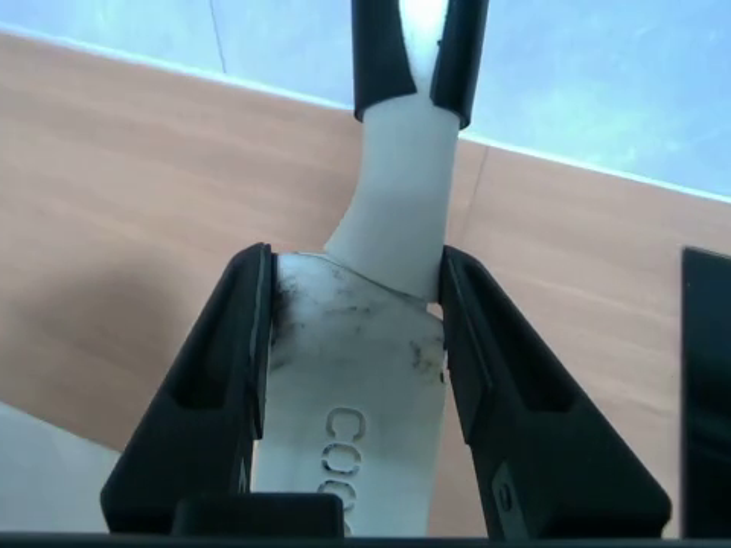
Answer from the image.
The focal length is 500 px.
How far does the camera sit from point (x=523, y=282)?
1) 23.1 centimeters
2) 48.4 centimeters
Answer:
2) 48.4 centimeters
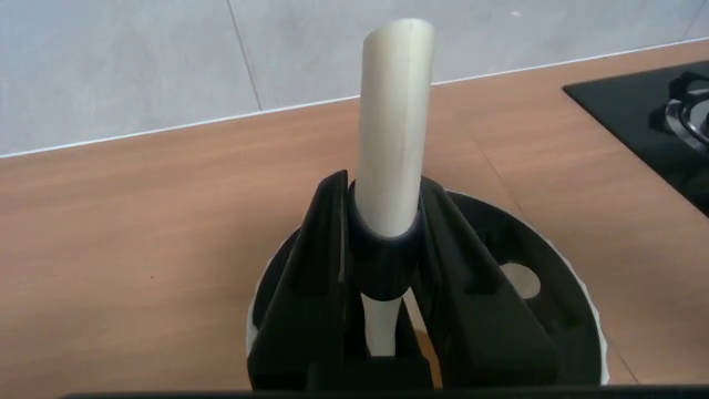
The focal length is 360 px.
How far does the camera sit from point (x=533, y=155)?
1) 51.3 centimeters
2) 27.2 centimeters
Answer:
1) 51.3 centimeters
